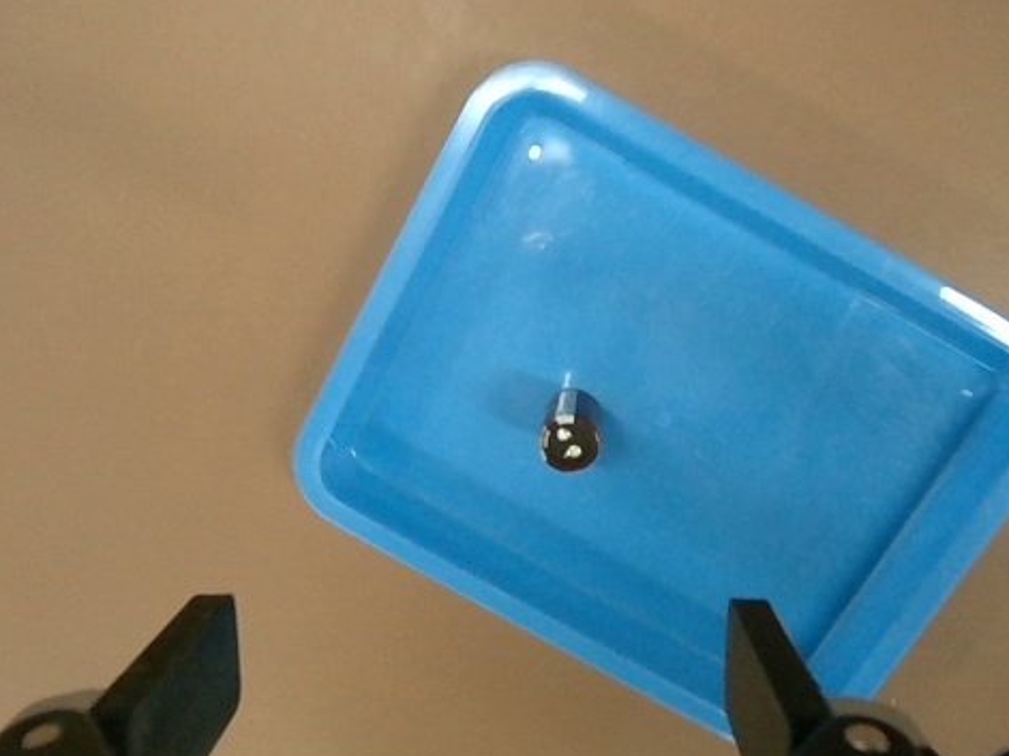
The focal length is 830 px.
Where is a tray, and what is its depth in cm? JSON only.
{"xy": [386, 472], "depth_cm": 46.7}
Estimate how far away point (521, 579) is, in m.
0.457
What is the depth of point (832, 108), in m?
0.410
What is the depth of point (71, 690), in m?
0.517
